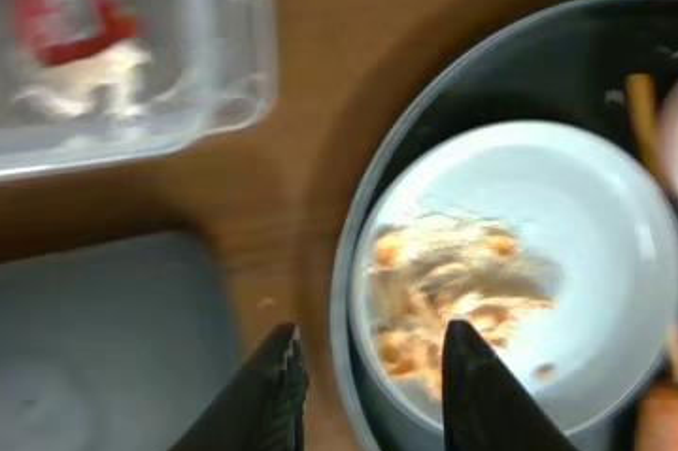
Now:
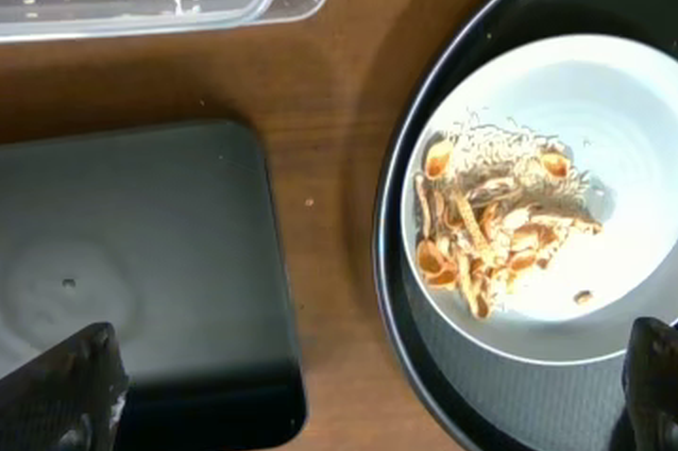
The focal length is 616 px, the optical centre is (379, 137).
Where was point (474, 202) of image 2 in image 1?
[426, 290]
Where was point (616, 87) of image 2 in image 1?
[550, 166]
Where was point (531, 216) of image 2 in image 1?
[482, 298]
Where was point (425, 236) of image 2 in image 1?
[383, 327]
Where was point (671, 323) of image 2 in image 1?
[628, 390]
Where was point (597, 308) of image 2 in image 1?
[559, 381]
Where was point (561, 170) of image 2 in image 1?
[507, 250]
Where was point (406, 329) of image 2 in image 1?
[375, 422]
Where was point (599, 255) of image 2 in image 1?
[554, 329]
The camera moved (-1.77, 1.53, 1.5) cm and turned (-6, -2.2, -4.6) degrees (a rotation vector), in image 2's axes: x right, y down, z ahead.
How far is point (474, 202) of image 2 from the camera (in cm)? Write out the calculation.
Same point in image 1: (426, 290)
Lens distortion: small
Corrected for the turn = (426, 290) rotated by (6, 2.2, 4.6) degrees = (439, 228)
Shift in x = 439 - 474 = -35 px
Pixels from centre = 439 - 379 = 60 px
Depth = (focal length * move right - pixels from centre * move ahead) / shift = (616 * (-1.77) - 60 * 1.5) / (-35) = (-1090.32 - 90) / (-35) = -1180.32 / (-35) = 33.7 cm
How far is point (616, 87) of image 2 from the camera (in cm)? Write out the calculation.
Same point in image 1: (550, 166)
Lens distortion: small
Corrected for the turn = (550, 166) rotated by (6, 2.2, 4.6) degrees = (575, 116)
Shift in x = 575 - 616 = -41 px
Pixels from centre = 575 - 379 = 196 px
Depth = (focal length * move right - pixels from centre * move ahead) / shift = (616 * (-1.77) - 196 * 1.5) / (-41) = (-1090.32 - 294) / (-41) = -1384.32 / (-41) = 33.8 cm
